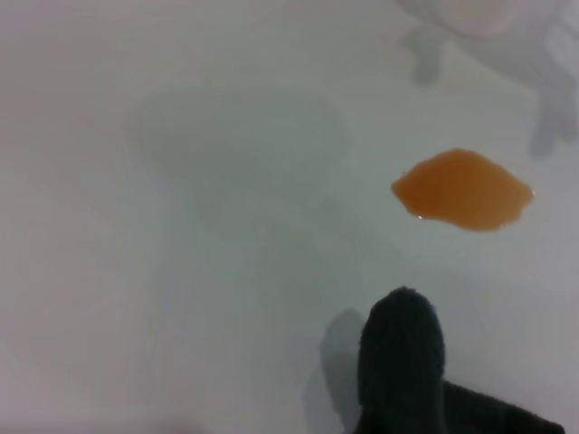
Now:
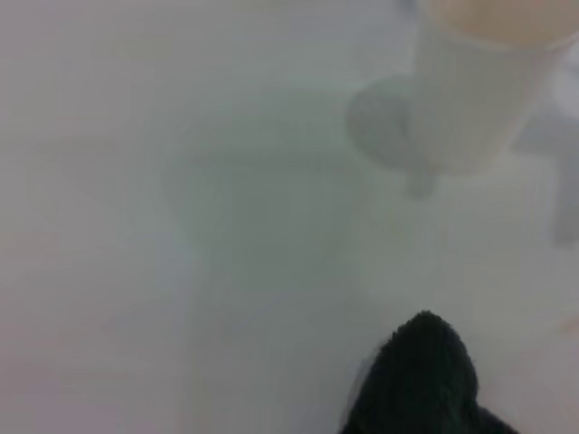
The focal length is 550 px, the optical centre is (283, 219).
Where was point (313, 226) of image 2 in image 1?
[332, 34]
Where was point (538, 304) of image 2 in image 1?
[483, 137]
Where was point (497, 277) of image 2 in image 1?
[460, 111]
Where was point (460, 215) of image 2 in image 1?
[447, 65]
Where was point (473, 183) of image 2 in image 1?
[466, 49]
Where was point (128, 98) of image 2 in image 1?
out of view
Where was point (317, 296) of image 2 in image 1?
[320, 79]
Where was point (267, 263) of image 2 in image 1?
[288, 45]
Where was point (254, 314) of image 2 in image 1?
[269, 73]
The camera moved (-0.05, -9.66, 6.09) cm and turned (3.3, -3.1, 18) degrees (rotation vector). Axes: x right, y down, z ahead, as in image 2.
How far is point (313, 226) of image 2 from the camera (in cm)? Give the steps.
In image 1: (332, 34)
Lens distortion: small
With the camera's turn undone = (332, 34) rotated by (-3.3, 3.1, -18) degrees = (307, 57)
Disparity in y = 57 - 226 = -169 px
Pixels from centre = 57 - 219 = -162 px
Depth = (focal length * move down - pixels from centre * move ahead) / disparity = (550 * (-9.66) - (-162) * 6.09) / (-169) = (-5313 - (-986.58)) / (-169) = -4326.42 / (-169) = 25.6 cm
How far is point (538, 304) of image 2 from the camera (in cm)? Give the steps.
In image 1: (483, 137)
Lens distortion: small
With the camera's turn undone = (483, 137) rotated by (-3.3, 3.1, -18) degrees = (484, 105)
Disparity in y = 105 - 304 = -199 px
Pixels from centre = 105 - 219 = -114 px
Depth = (focal length * move down - pixels from centre * move ahead) / disparity = (550 * (-9.66) - (-114) * 6.09) / (-199) = (-5313 - (-694.26)) / (-199) = -4618.74 / (-199) = 23.2 cm
